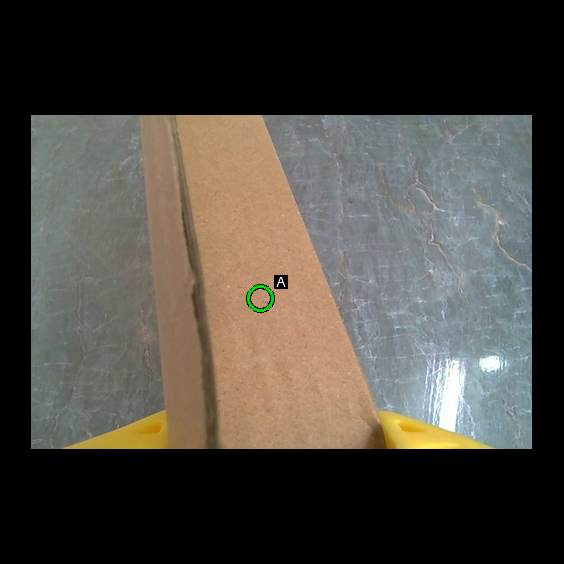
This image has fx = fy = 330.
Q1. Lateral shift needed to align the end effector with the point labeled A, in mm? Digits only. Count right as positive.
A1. -5

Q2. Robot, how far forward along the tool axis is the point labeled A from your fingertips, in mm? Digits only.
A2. 14

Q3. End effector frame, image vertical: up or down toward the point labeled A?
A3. up

